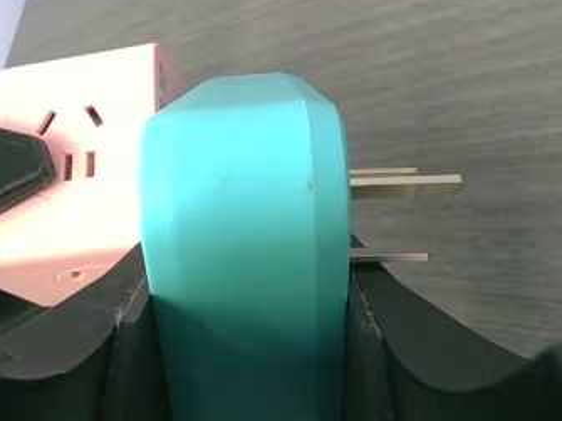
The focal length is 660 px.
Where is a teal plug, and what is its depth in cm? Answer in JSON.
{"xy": [234, 319], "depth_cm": 9.9}
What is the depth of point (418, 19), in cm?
27.7
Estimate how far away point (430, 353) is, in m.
0.078
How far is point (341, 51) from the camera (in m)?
0.307
